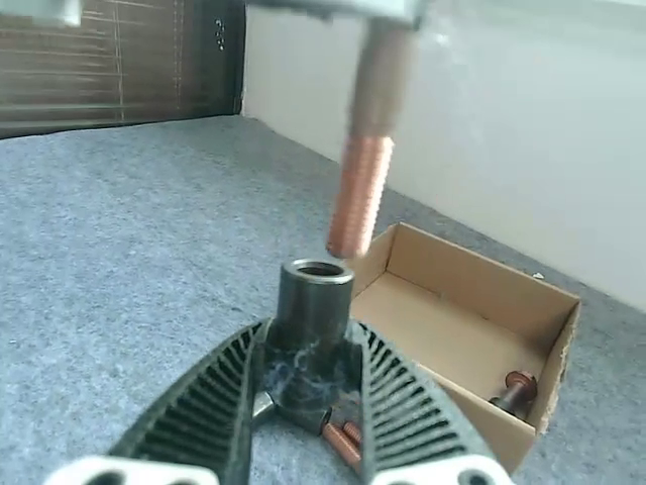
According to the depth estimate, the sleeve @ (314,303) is 10.4 cm from the camera.
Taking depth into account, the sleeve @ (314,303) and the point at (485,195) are 43.3 cm apart.
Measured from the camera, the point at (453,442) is 8.1 cm away.
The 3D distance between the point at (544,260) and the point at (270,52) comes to 49.1 cm.
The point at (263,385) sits 10.9 cm from the camera.
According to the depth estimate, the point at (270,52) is 69.0 cm from the camera.
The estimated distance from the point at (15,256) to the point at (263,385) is 35.1 cm.
